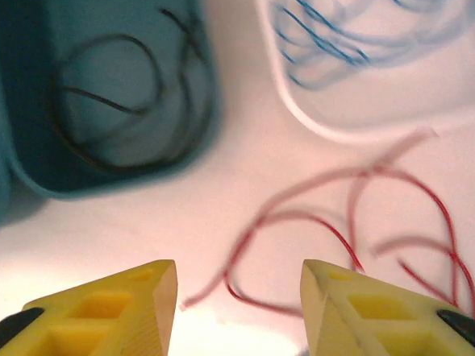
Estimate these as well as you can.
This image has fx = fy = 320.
Find: distance between gripper tips and the teal tray at pixel (100, 10). [inches]
11.1

Gripper needs to go left or right to reach the white tray at pixel (280, 82)?
right

How far does the arm still need to advance before the fingertips are even with the white tray at pixel (280, 82)? [inches]
7.6

camera image wise should i go up or down to be aiming at the white tray at pixel (280, 82)
up

